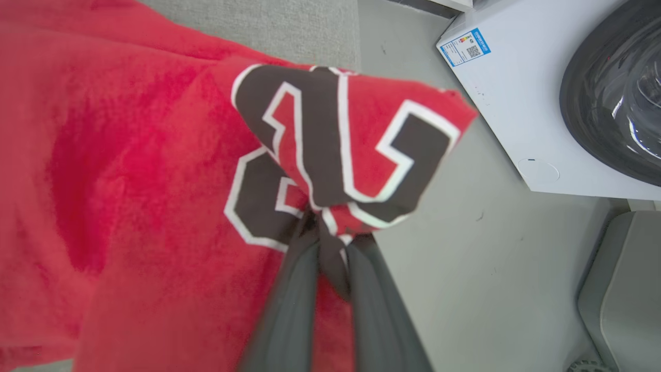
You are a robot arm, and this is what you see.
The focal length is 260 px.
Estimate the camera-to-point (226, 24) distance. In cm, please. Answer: ~15.4 centimetres
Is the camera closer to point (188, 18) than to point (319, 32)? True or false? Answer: True
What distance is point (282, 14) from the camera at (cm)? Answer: ~17.1 centimetres
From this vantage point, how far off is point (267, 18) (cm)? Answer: ~16.6 centimetres
